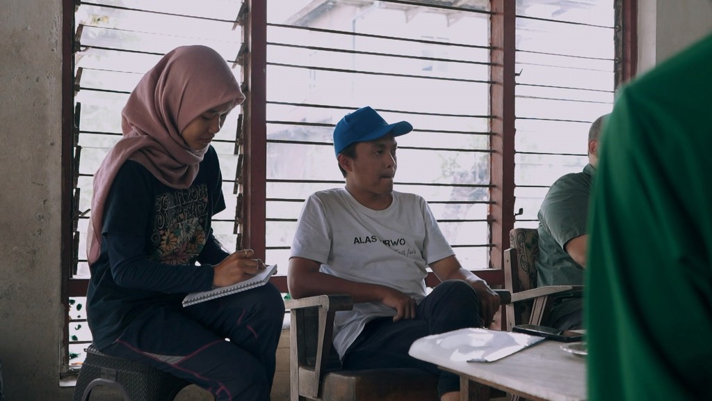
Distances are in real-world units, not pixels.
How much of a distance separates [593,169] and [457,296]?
1.11m

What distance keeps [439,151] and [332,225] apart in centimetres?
138

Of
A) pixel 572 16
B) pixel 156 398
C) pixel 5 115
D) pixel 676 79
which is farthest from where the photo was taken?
pixel 572 16

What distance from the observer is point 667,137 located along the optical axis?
0.36 metres

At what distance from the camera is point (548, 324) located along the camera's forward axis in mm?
3012

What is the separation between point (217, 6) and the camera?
364cm

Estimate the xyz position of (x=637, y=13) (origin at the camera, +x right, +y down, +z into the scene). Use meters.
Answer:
(1.84, -1.22, 4.64)

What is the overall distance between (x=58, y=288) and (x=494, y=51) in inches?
108

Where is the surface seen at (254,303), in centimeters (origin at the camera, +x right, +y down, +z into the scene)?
(-32, 32, 220)

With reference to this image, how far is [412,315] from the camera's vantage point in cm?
269

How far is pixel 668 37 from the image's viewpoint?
15.0 feet

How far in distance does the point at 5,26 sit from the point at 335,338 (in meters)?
2.00

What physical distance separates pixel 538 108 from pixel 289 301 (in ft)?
7.95

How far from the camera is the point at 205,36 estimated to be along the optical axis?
3604mm

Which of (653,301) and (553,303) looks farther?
(553,303)

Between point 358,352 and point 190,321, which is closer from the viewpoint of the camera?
point 190,321

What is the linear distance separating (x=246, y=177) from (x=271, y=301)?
1.54 metres

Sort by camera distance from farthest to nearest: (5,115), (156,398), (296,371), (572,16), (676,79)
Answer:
1. (572,16)
2. (5,115)
3. (296,371)
4. (156,398)
5. (676,79)

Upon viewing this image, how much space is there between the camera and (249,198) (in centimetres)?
362

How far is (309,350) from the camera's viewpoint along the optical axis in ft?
8.81

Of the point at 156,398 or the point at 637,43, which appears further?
the point at 637,43

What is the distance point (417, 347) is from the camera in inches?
70.1

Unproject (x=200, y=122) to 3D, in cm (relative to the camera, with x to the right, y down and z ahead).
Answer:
(-51, -26, 233)
